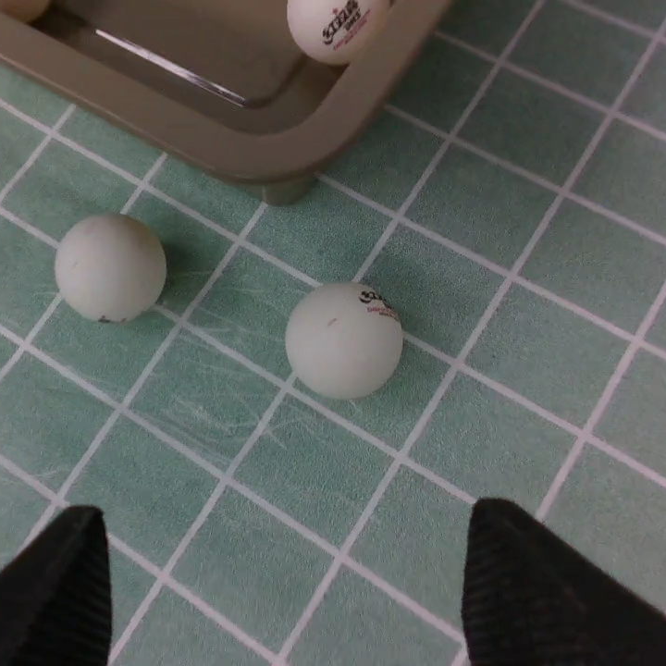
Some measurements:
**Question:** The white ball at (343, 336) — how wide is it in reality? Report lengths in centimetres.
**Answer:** around 3.5 cm

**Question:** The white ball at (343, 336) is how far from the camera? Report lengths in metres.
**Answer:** around 0.245 m

